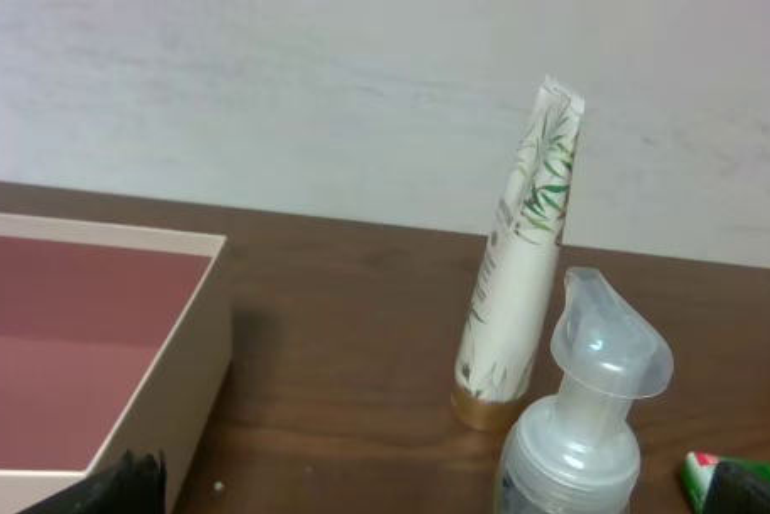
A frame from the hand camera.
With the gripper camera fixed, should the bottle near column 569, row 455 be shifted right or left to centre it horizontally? Left.
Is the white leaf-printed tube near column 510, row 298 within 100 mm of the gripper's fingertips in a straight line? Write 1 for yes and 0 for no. 0
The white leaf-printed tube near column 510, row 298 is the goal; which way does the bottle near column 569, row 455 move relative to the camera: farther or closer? Farther.
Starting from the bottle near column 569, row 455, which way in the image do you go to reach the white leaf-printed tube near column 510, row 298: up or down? Up.
